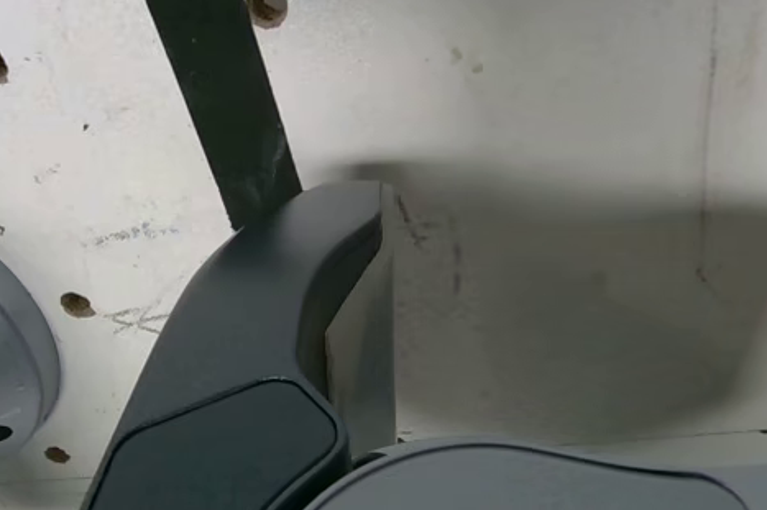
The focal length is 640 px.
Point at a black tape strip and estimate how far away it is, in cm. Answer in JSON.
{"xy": [219, 89], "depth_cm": 13.6}
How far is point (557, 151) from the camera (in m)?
0.14
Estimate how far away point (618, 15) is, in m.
0.12
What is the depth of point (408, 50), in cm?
13.0
